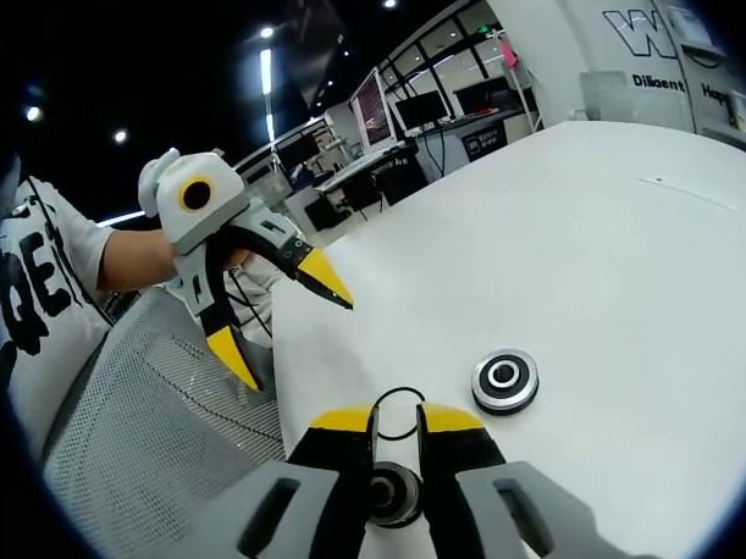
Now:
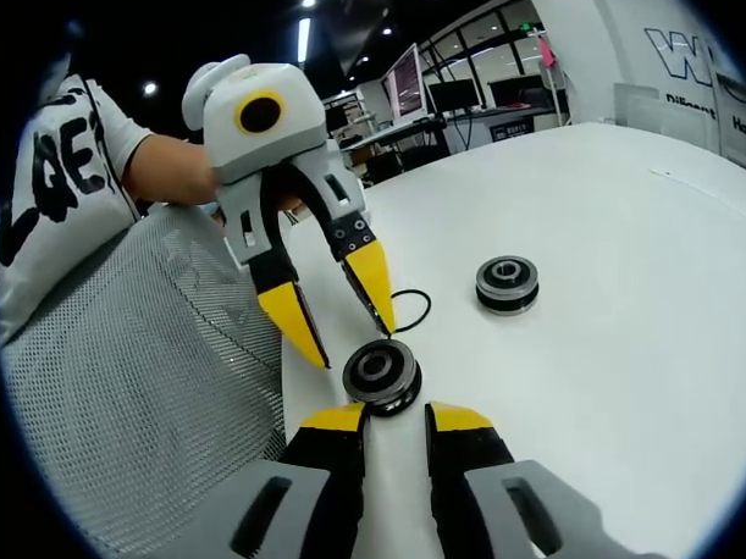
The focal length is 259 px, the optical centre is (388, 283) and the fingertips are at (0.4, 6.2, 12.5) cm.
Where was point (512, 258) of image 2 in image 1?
[507, 353]
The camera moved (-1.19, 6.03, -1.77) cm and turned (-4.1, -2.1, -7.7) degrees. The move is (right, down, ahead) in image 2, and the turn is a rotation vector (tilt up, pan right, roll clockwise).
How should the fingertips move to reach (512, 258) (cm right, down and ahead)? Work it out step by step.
Match in image 1: (507, 353)
Lens distortion: too large to triangulate
Depth by eye ≈ 16.4 cm
Right of the camera ≈ 8.6 cm
Down from the camera ≈ -1.7 cm
Offset = (right, down, depth) − fingertips = (8.6, -1.7, 16.4) − (0.4, 6.2, 12.5) = (8.2, -7.9, 3.9) cm
Between the fingers? no
